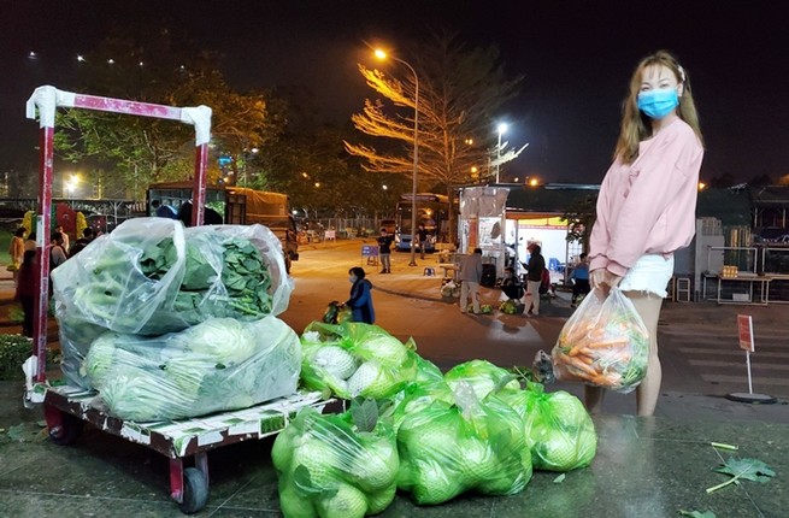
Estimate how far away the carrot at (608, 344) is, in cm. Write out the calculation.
Endpoints: (588, 345), (628, 343)
Actual size ≈ 22.5 cm
Size in pixels = √((628 − 588)² + (345 − 343)²) = 40 px
Focal length ≈ 660 px
Distance from the camera = focal length × actual size ÷ size in pixels = 660 × 22.5 ÷ 40 = 371.2 cm
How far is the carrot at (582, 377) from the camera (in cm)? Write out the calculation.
Endpoints: (570, 376), (594, 381)
Actual size ≈ 13.9 cm
Size in pixels = √((594 − 570)² + (381 − 376)²) = 25 px
Distance from the camera = focal length × actual size ÷ size in pixels = 660 × 13.9 ÷ 25 = 367.0 cm
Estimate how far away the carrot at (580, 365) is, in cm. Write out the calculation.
Endpoints: (558, 365), (597, 369)
Actual size ≈ 22.3 cm
Size in pixels = √((597 − 558)² + (369 − 365)²) = 39 px
Distance from the camera = focal length × actual size ÷ size in pixels = 660 × 22.3 ÷ 39 = 377.4 cm
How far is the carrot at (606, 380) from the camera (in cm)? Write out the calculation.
Endpoints: (591, 380), (621, 380)
Actual size ≈ 16.7 cm
Size in pixels = 621 − 591 = 30 px
Distance from the camera = focal length × actual size ÷ size in pixels = 660 × 16.7 ÷ 30 = 367.4 cm
